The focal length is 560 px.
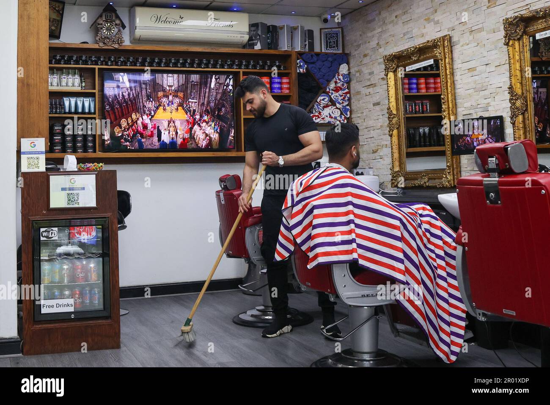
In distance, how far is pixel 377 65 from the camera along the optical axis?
17.1ft

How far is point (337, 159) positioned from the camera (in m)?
2.71

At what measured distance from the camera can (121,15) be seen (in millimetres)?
5121

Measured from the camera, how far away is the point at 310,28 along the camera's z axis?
570cm

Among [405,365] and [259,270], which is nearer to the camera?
[405,365]

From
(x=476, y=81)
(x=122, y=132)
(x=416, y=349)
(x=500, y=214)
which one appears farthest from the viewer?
(x=122, y=132)

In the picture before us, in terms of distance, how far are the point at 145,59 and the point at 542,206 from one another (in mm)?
4137

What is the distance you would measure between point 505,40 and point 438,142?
98 cm

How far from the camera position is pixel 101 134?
495 cm

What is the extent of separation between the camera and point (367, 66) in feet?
17.6

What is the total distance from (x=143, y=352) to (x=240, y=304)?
1.52 metres

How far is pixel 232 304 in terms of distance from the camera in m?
4.67

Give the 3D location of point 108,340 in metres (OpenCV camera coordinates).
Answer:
(-0.99, 0.83, 3.34)

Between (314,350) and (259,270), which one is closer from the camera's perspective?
(314,350)

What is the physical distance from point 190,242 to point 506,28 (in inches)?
127

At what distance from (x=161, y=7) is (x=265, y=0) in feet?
3.15

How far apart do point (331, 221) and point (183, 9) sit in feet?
11.3

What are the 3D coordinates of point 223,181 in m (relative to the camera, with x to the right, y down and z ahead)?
(-0.36, -0.14, 3.90)

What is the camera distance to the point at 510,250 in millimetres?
1849

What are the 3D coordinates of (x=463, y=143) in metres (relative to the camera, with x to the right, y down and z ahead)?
(1.43, -0.44, 4.23)

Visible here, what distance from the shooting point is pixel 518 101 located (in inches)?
146

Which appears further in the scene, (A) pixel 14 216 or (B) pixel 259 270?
(B) pixel 259 270

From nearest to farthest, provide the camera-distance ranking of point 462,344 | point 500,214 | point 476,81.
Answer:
point 500,214
point 462,344
point 476,81
